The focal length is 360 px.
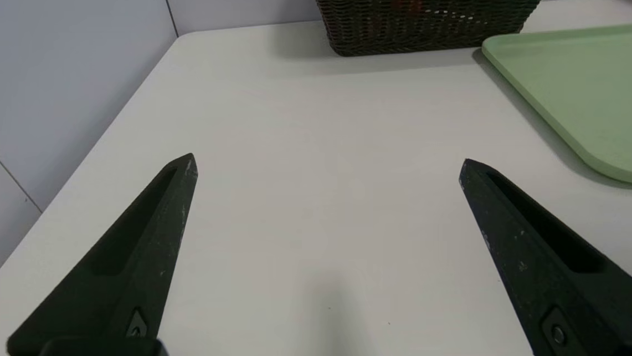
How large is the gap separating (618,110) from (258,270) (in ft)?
1.12

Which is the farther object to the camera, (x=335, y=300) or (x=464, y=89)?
(x=464, y=89)

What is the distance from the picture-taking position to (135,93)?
42.9 centimetres

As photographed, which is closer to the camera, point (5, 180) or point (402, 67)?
point (5, 180)

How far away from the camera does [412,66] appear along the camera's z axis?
42.4cm

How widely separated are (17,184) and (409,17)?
1.375 feet

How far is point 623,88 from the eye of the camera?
1.155 ft

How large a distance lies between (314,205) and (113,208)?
16.0 cm

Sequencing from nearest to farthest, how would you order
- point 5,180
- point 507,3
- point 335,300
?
1. point 335,300
2. point 5,180
3. point 507,3

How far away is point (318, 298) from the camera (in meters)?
0.20

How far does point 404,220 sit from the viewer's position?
0.806 feet

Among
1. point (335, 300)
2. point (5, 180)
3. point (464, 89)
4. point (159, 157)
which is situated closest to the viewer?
point (335, 300)

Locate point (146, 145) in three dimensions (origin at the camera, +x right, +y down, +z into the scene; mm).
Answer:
(-165, -31, 339)

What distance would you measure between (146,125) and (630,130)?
44.2 cm

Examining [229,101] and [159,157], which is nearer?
[159,157]

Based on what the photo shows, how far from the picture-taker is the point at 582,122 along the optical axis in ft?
1.03

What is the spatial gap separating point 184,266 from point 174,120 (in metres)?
0.20

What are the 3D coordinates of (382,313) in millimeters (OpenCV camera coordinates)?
(36, 74, 196)

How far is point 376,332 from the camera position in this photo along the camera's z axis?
0.618 feet

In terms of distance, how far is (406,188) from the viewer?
26.9cm

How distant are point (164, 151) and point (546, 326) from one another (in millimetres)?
321

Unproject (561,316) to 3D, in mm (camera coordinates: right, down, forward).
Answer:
(52, 29, 78)

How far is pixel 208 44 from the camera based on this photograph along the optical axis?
53.5cm
